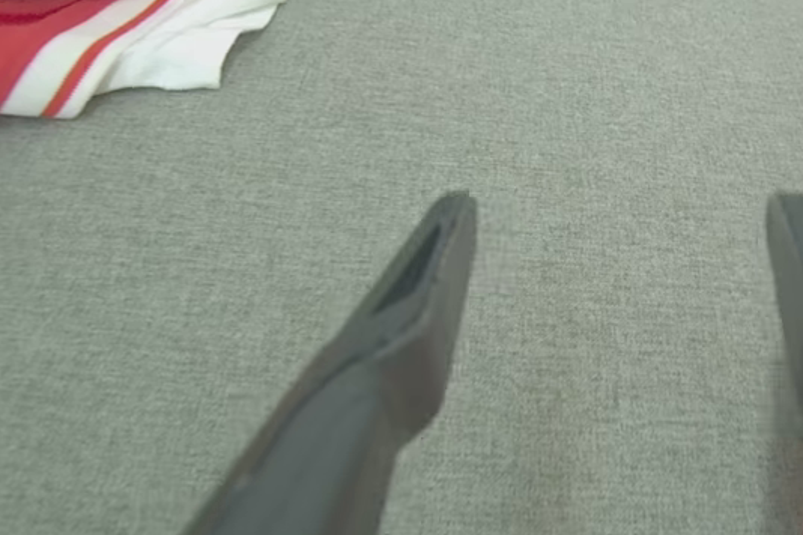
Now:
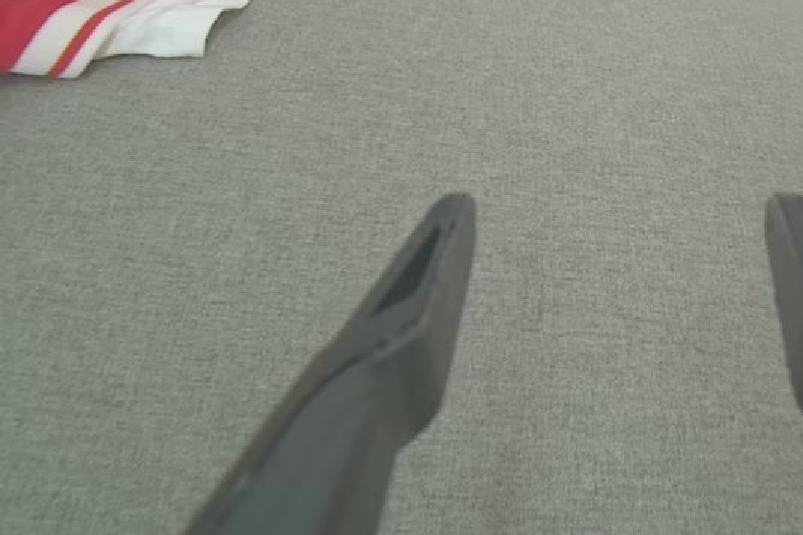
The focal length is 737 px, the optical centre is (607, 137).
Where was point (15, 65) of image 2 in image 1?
[4, 105]
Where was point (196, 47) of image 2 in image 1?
[210, 76]
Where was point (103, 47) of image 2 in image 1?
[105, 80]
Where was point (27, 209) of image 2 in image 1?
[16, 282]
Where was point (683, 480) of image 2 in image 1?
out of view
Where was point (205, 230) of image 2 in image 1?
[222, 304]
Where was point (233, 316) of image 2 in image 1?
[257, 414]
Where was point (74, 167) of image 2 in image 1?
[71, 228]
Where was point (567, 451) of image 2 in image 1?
out of view
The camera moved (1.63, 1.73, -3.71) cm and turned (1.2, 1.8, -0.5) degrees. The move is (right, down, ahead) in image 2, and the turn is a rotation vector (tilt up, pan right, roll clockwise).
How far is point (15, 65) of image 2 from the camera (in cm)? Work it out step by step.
Same point in image 1: (4, 105)
Lens distortion: too large to triangulate
Depth ≈ 23.4 cm
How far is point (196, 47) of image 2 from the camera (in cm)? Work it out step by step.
Same point in image 1: (210, 76)
Lens distortion: small
Without the rotation = (210, 76) rotated by (-1.2, -1.8, 0.5) degrees = (181, 87)
Parallax in y = 87 - 47 = 40 px
Pixels from centre = 87 - 137 = -50 px
Depth = (focal length * move down - pixels from centre * move ahead) / parallax = (737 * 1.73 - (-50) * (-3.71)) / 40 = (1275.01 - 185.5) / 40 = 1089.51 / 40 = 27.2 cm
